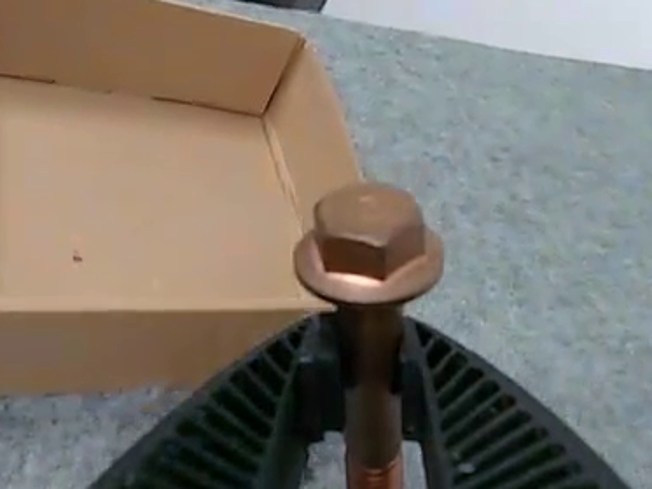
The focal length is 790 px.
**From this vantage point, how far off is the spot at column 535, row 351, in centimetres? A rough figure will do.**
About 47 cm.

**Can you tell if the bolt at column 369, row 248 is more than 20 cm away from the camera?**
No

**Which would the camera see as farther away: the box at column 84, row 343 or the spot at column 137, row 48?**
The spot at column 137, row 48 is farther.

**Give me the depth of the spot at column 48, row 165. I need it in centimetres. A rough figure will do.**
It's 44 cm away.

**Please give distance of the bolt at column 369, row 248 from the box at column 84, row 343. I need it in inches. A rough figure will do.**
About 9 in, straight-line.

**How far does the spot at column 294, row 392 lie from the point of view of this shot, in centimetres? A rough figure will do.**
Roughly 12 cm from the viewpoint.

